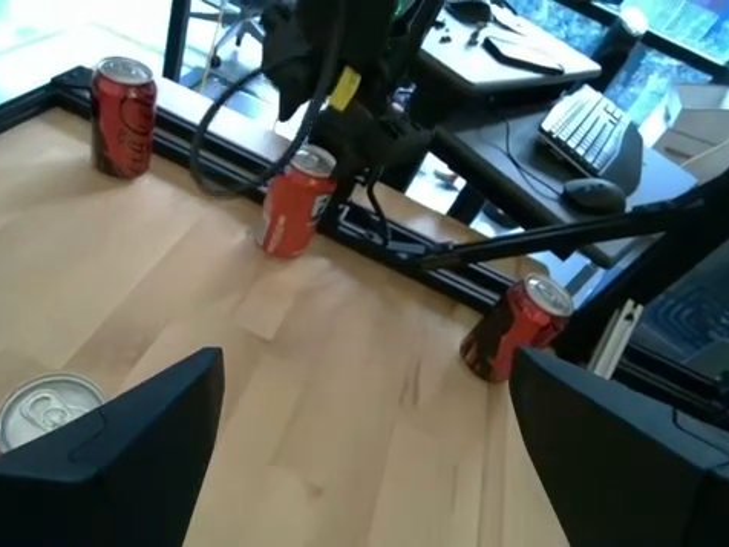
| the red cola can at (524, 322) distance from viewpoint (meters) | 0.489 |
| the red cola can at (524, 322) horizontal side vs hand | right |
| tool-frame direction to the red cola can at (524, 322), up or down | down |
